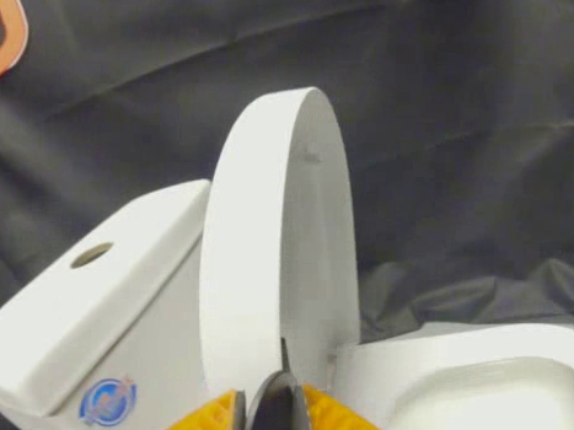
From the viewpoint of this shot, is pixel [493, 100] under 53 cm away?
no
What's the front-to-back distance from the tank at [86, 306] to pixel [441, 35], relative to the camera? In cm, please.
about 47.8 cm
Give the depth of pixel [66, 21] relative to the camera. In cm, please.
about 70.7 cm
